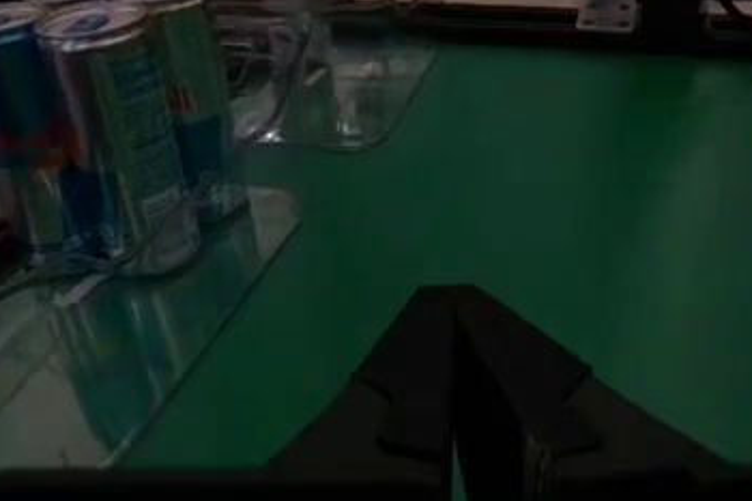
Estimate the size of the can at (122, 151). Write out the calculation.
Actual span: about 14.1 cm
Edge pixels: (86, 6), (154, 275)
Span in pixels = sqrt((154 - 86)^2 + (275 - 6)^2) = 277 px
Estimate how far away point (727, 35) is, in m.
0.600
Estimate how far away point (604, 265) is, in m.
0.366
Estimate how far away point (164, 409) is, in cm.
30.1
